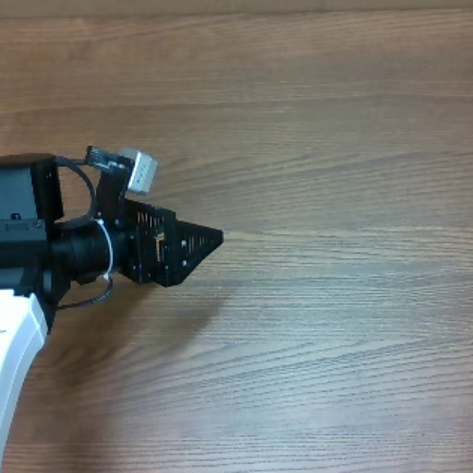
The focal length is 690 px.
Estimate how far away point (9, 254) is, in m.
0.57
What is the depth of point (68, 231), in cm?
65.9
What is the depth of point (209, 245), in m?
0.71
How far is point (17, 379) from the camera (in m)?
0.52
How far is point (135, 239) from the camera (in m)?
0.67
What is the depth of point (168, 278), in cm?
67.2
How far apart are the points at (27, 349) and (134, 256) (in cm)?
16.7
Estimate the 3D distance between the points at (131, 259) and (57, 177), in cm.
10.7
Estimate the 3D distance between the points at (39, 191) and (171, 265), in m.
0.14
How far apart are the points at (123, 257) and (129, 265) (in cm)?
1.0
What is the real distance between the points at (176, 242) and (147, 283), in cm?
5.2
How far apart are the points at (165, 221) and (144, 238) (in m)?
0.03
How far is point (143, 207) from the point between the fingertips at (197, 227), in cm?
6.6
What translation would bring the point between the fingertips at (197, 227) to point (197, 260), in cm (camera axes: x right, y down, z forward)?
0.6, 3.6, -6.2
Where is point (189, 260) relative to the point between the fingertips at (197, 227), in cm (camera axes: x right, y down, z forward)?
-0.1, 3.6, -6.6
